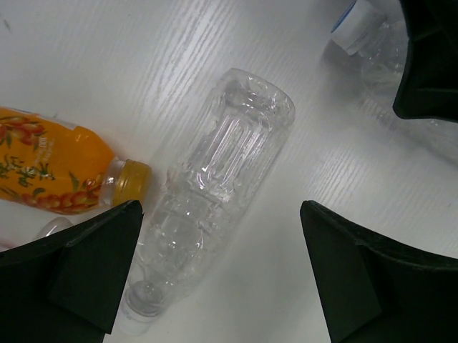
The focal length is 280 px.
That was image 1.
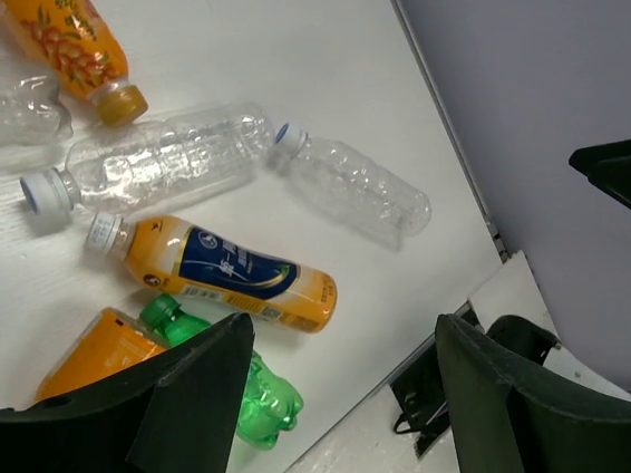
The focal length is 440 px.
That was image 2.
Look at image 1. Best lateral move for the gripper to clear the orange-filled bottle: right.
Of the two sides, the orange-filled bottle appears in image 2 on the left.
